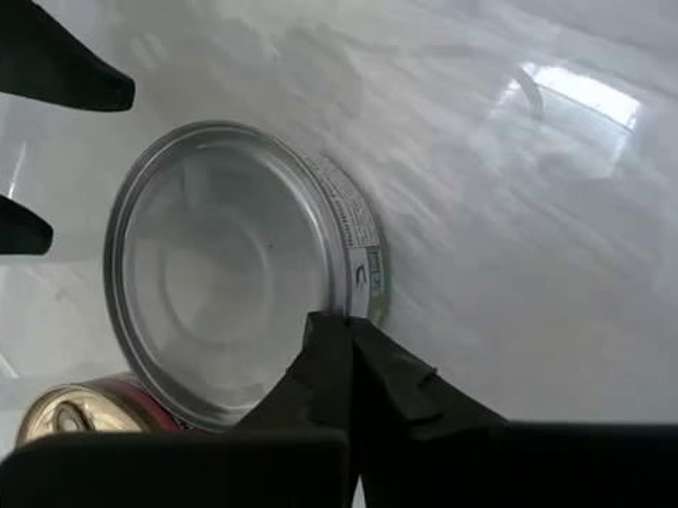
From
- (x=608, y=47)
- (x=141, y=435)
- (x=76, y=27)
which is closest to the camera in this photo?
(x=141, y=435)

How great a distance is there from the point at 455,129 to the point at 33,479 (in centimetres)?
11.7

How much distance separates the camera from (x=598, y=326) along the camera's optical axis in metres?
0.112

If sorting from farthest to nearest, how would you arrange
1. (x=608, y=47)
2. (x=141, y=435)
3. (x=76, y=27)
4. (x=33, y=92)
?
(x=76, y=27) → (x=33, y=92) → (x=608, y=47) → (x=141, y=435)

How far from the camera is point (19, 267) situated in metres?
0.214

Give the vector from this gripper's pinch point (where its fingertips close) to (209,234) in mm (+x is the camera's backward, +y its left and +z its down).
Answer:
(-11, 37, -24)

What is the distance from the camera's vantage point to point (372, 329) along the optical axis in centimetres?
9.7

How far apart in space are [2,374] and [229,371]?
0.185m

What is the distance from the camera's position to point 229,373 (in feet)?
0.398

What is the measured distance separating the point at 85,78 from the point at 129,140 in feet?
0.143

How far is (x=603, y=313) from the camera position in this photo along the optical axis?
0.111 meters

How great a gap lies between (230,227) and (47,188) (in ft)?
0.452

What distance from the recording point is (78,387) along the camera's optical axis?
13.7cm

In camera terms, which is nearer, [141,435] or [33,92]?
[141,435]

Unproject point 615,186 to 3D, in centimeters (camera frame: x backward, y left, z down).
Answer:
(-10.9, -6.3, -1.5)

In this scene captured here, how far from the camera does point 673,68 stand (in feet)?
0.340

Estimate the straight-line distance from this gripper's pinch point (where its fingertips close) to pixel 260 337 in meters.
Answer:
0.023

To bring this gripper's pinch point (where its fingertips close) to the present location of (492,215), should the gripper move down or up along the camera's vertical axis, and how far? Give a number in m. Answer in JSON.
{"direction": "up", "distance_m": 0.029}

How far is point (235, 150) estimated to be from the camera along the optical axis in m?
0.111

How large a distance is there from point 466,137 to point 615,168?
0.034 meters

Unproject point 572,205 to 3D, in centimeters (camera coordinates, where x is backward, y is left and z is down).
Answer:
(-11.3, -5.5, -1.2)

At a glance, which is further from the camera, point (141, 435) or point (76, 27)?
point (76, 27)

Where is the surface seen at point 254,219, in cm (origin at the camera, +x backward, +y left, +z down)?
(-11.3, 2.1, -0.9)

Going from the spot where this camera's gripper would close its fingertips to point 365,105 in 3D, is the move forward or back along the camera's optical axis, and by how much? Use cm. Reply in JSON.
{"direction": "forward", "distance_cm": 2.4}

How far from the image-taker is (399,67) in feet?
0.422

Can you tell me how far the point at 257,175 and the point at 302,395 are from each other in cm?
6.1

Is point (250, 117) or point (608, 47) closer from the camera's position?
point (608, 47)
